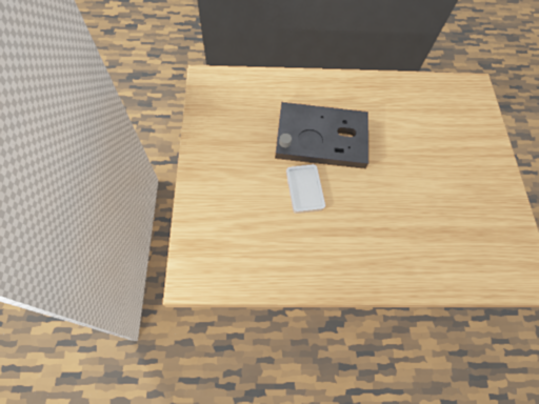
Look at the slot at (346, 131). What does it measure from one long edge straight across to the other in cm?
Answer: 2.2 cm
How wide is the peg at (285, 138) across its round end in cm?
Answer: 2.4 cm
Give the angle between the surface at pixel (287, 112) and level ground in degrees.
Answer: 0 deg
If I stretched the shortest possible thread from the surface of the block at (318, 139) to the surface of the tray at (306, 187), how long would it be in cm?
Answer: 1.1 cm
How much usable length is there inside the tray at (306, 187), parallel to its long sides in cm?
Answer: 9.1 cm
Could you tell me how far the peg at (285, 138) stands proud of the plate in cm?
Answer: 1.6 cm
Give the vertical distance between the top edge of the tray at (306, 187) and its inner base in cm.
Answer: 0.8 cm
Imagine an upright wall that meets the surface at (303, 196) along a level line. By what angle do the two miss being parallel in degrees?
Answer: 90 deg
